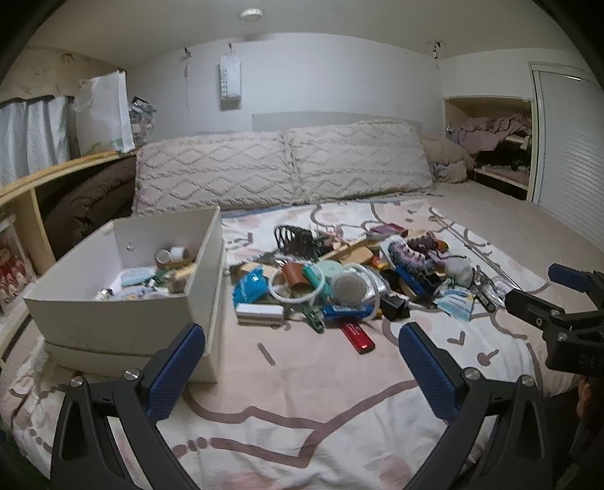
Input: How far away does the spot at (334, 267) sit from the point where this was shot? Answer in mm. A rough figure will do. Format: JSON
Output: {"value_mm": 350}
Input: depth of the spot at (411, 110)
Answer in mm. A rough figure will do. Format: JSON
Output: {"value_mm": 1207}
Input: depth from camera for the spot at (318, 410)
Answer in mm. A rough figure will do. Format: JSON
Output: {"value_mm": 184}
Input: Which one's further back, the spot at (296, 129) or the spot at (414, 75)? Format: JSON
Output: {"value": "spot at (414, 75)"}
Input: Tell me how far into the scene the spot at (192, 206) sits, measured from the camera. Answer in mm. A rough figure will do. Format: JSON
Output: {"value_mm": 740}
